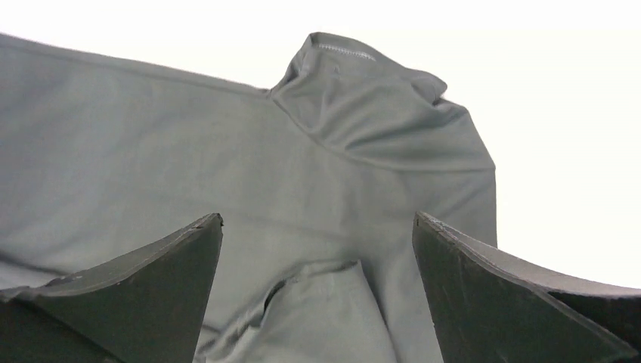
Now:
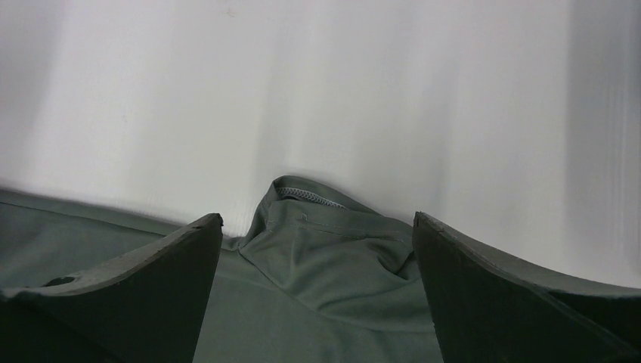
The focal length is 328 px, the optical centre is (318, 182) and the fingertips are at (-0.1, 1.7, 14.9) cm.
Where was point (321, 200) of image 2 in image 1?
[353, 54]
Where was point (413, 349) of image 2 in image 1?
[431, 189]
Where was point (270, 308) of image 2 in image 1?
[297, 151]
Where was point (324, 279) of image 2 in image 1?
[352, 120]
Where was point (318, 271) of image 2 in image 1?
[347, 113]
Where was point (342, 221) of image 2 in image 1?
[371, 71]
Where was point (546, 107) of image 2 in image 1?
out of view
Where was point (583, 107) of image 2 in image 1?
out of view
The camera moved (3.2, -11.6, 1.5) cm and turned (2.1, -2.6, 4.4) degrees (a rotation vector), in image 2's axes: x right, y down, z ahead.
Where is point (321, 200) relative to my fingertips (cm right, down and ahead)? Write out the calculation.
In image 1: (353, 54)
Lens distortion: small
Corrected for the turn = (353, 54) rotated by (-2.1, 2.6, -4.4) degrees = (358, 64)
Shift in y = 64 − 200 = -136 px
Pixels from centre = 64 − 182 = -118 px
Depth = (focal length × move down − pixels from centre × move ahead) ÷ shift = (328 × (-11.6) − (-118) × 1.5) ÷ (-136) = (-3804.8 − (-177)) ÷ (-136) = -3627.8 ÷ (-136) = 26.7 cm
Right of the camera = (x − centre x) × depth ÷ focal length = (321 − 318) × 26.7 ÷ 328 = 0.2 cm
Down from the camera = (y − centre y) × depth ÷ focal length = (200 − 182) × 26.7 ÷ 328 = 1.5 cm
Offset = (right, down, depth) − fingertips = (0.2, 1.5, 26.7) − (-0.1, 1.7, 14.9) = (0.3, -0.2, 11.8) cm
Between the fingers? no
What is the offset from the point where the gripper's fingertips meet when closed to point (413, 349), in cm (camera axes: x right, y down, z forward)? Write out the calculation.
In image 1: (431, 189)
Lens distortion: small
Corrected for the turn = (431, 189) rotated by (-2.1, 2.6, -4.4) degrees = (449, 192)
Shift in y = 192 − 349 = -157 px
Pixels from centre = 192 − 182 = 10 px
Depth = (focal length × move down − pixels from centre × move ahead) ÷ shift = (328 × (-11.6) − 10 × 1.5) ÷ (-157) = (-3804.8 − 15) ÷ (-157) = -3819.8 ÷ (-157) = 24.3 cm
Right of the camera = (x − centre x) × depth ÷ focal length = (413 − 318) × 24.3 ÷ 328 = 7.0 cm
Down from the camera = (y − centre y) × depth ÷ focal length = (349 − 182) × 24.3 ÷ 328 = 12.4 cm
Offset = (right, down, depth) − fingertips = (7.0, 12.4, 24.3) − (-0.1, 1.7, 14.9) = (7.1, 10.7, 9.4) cm
Between the fingers? no
